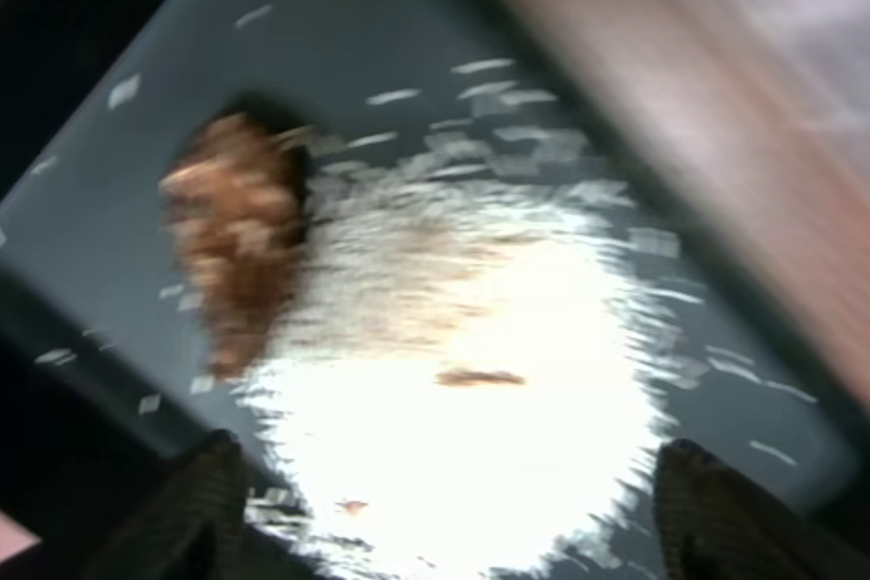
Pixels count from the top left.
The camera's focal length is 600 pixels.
### How long is the brown food scrap located at (234, 178) at its longest point? Answer in cm. Leave out the unit.
6

### For my lab report, what is the width of the brown food scrap located at (234, 178)? Answer in cm. Leave out the unit.
3

